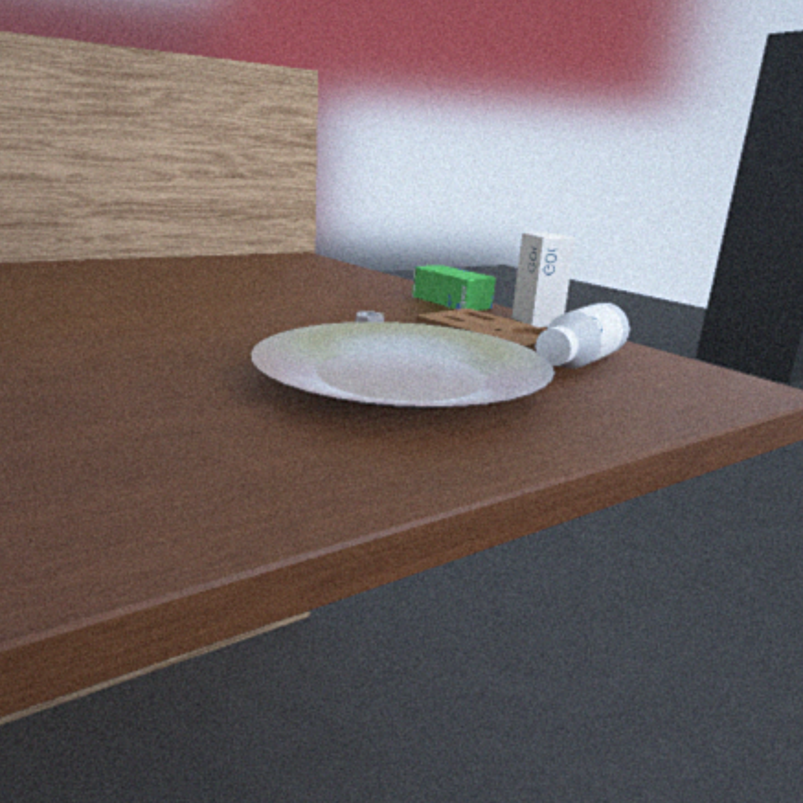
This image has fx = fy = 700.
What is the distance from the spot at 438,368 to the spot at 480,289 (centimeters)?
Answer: around 26.4 centimeters
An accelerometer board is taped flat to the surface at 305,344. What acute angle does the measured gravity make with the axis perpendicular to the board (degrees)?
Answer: around 16°
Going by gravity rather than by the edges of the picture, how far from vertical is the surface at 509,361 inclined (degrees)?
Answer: around 74°
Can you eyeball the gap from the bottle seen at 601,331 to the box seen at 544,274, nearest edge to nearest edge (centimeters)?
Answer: around 8.2 centimeters
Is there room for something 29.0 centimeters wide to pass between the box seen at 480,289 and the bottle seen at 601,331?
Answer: no
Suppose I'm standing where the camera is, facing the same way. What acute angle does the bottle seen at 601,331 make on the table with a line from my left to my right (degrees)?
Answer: around 53°
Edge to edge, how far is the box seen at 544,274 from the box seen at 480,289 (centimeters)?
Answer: around 4.5 centimeters
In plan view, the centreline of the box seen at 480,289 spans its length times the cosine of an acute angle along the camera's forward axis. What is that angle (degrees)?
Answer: around 39°
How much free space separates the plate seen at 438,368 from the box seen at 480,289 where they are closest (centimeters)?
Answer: around 16.1 centimeters
